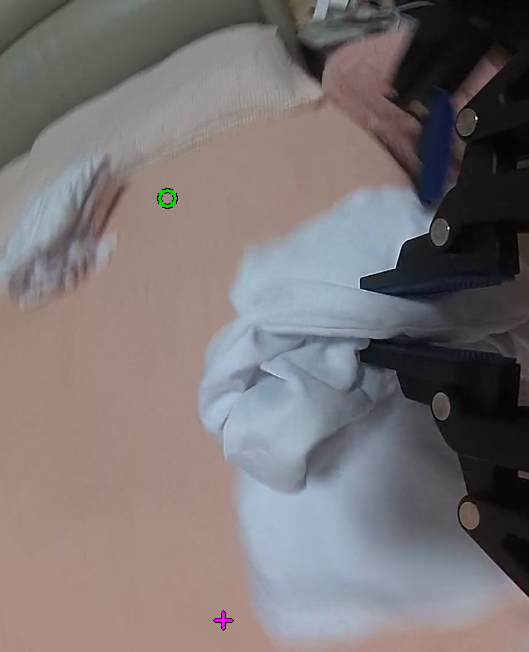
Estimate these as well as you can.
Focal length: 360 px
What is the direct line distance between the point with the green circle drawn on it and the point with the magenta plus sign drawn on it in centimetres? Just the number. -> 39.6
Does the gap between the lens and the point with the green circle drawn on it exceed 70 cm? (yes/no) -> No
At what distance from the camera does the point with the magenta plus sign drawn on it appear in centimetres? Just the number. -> 13.3
